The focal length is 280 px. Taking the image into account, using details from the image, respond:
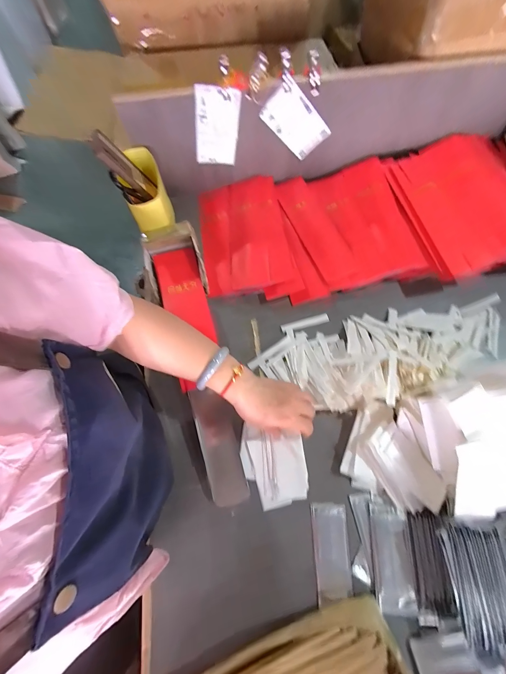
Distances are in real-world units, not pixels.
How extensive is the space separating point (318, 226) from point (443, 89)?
313 mm

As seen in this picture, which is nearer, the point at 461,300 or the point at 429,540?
the point at 429,540

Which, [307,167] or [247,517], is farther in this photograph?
[307,167]

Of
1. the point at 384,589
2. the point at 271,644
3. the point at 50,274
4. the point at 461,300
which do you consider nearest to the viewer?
the point at 50,274

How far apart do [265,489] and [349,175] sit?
638 mm

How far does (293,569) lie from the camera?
1.285ft

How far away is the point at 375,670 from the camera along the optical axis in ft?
0.994

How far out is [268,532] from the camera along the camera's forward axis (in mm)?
413

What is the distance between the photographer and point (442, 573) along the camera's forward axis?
13.98 inches

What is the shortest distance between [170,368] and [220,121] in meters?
0.466

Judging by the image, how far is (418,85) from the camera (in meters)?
0.497

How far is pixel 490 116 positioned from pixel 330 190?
1.172 feet

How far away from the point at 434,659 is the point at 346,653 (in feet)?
0.431

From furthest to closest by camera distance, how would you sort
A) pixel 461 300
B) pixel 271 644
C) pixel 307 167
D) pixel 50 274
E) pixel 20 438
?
1. pixel 307 167
2. pixel 461 300
3. pixel 271 644
4. pixel 50 274
5. pixel 20 438

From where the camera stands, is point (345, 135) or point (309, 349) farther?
point (345, 135)

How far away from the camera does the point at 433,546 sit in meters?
0.371

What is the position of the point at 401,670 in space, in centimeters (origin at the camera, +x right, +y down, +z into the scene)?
(16.2, 36.3, 30.0)

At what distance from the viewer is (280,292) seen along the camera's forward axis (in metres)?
0.524

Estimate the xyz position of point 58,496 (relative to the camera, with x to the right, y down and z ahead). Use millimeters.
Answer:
(-151, 124, 214)

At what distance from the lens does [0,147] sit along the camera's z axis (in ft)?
5.337

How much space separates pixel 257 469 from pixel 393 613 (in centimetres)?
24.4

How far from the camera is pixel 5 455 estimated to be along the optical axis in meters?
0.187

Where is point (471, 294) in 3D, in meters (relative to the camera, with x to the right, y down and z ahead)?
(0.419, -0.082, 0.529)
